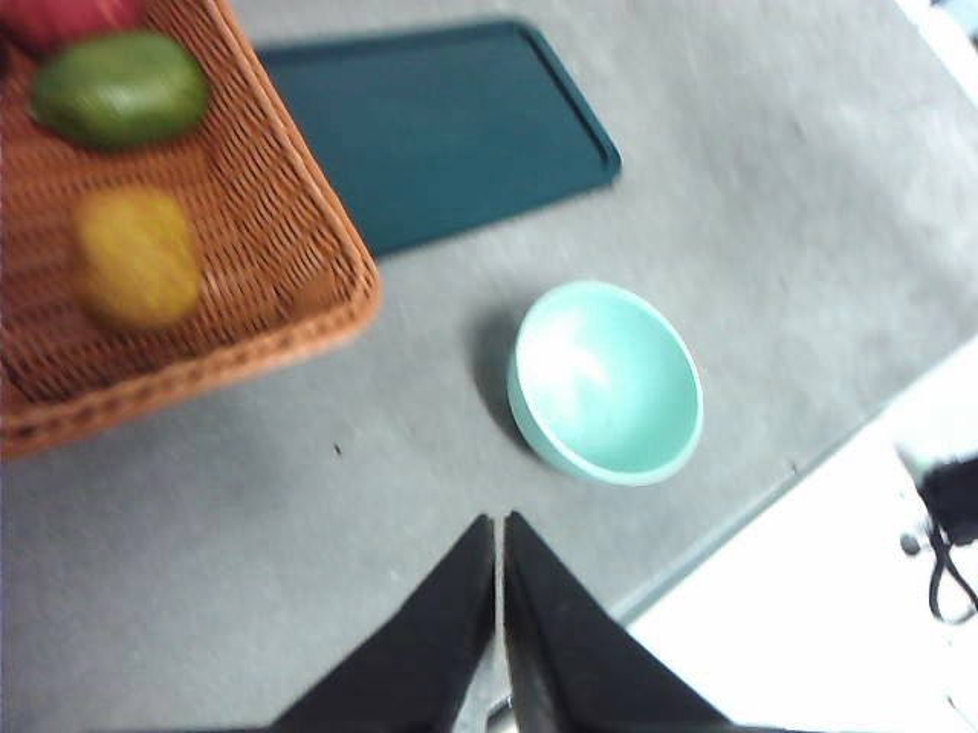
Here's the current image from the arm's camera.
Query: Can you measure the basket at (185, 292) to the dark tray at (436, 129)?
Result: 0.231 m.
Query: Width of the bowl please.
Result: 0.123 m.
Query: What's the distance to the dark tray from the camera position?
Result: 0.479 m.
